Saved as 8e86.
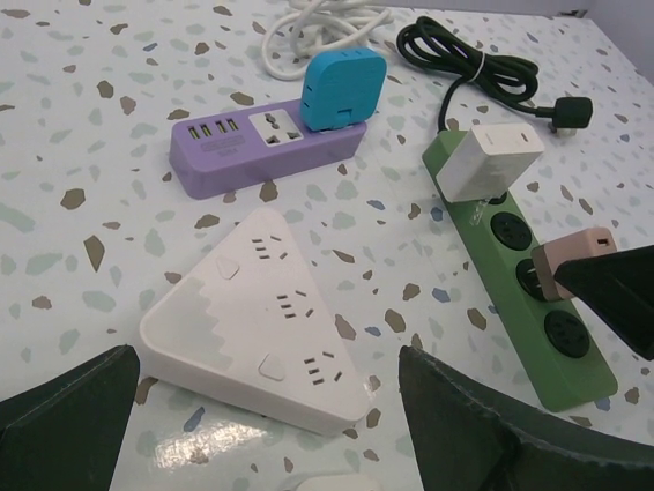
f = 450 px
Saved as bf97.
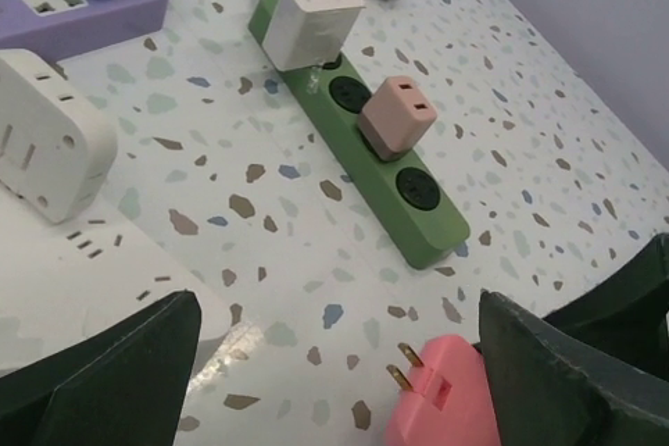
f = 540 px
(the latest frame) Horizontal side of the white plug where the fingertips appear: right
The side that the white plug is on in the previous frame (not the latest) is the right.
